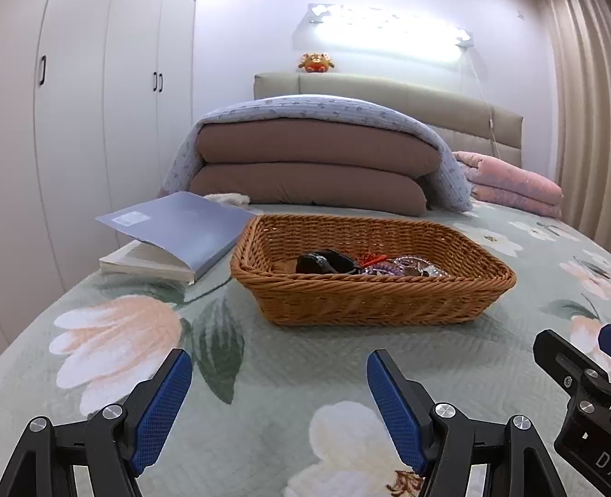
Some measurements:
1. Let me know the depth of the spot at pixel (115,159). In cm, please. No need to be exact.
111 cm or so.
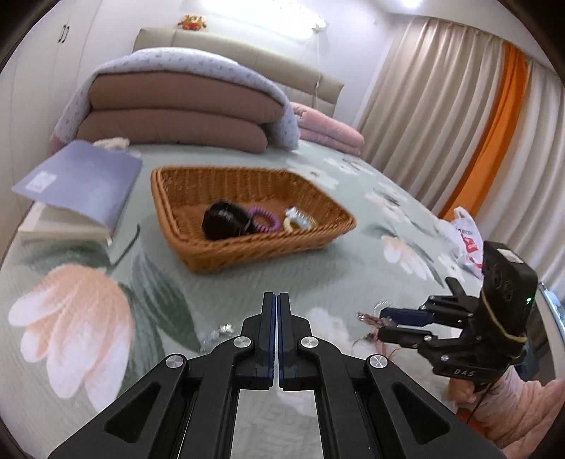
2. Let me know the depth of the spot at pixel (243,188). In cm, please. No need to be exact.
37 cm or so.
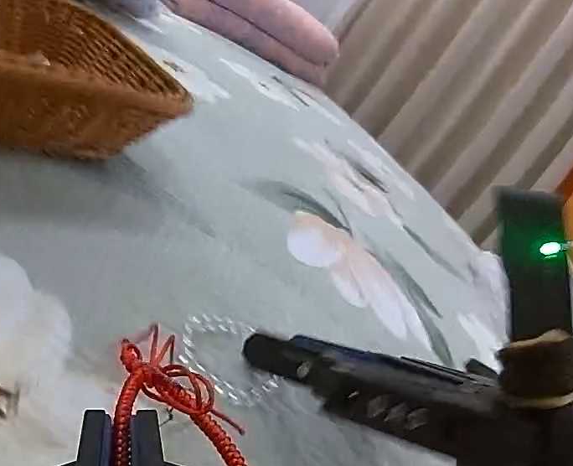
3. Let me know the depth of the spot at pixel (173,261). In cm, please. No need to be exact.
28 cm or so.
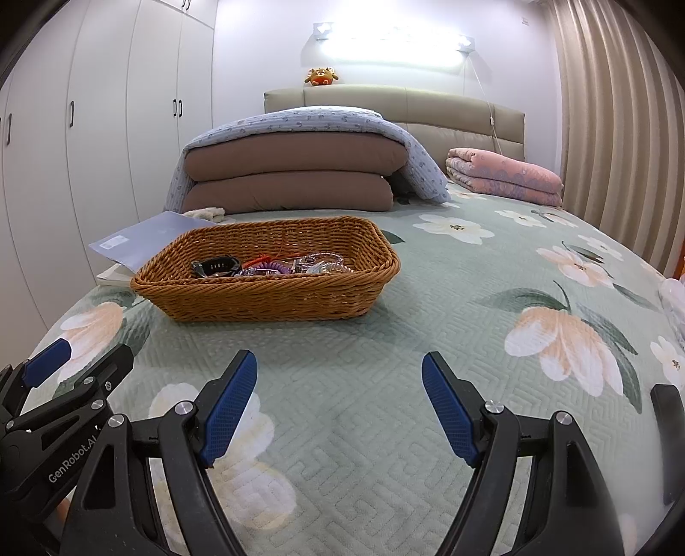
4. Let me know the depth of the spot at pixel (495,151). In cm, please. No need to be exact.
144 cm or so.
